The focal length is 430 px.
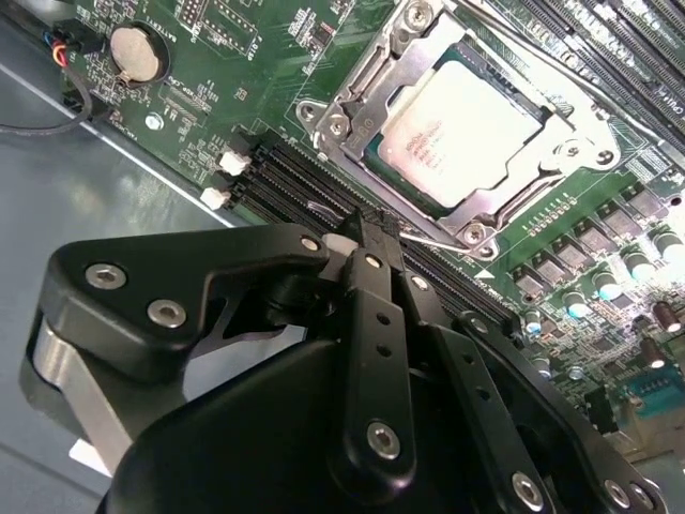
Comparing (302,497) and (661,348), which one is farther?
(661,348)

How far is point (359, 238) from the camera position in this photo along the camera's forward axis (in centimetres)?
13.6

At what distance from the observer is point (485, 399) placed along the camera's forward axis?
0.082 meters

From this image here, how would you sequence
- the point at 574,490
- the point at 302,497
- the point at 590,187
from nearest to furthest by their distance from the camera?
the point at 302,497, the point at 574,490, the point at 590,187

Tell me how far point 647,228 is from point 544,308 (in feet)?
0.174

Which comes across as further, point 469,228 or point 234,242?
point 469,228

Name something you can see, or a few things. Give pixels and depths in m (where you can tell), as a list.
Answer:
- silver cpu cover (359, 102): 0.153 m
- thin wire lever (439, 244)
- coin battery (137, 51): 0.160 m

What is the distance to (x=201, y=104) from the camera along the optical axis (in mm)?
173

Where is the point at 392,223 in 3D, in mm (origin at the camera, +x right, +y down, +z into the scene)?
(19, -12, 155)

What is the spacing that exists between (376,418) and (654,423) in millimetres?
199

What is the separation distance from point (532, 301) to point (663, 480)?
9.3 centimetres

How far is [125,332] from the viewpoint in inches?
2.53

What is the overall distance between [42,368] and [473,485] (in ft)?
0.247

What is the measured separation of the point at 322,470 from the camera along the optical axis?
0.201 feet

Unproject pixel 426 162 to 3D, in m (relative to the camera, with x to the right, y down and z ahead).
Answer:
(0.032, -0.034, 0.158)

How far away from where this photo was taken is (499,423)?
0.077 metres

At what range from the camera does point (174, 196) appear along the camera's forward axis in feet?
0.620

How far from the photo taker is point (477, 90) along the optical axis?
0.459 ft
